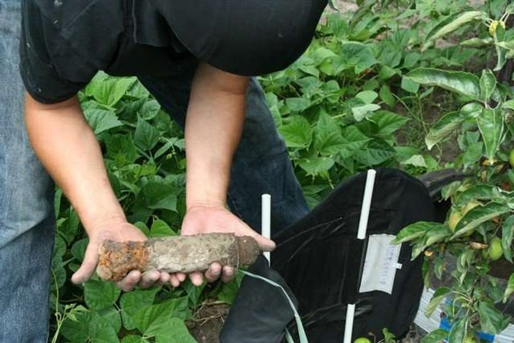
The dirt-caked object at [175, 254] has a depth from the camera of 2.1 m.
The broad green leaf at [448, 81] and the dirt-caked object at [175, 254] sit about 0.5 m from each other.
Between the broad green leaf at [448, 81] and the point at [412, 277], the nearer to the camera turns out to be the broad green leaf at [448, 81].
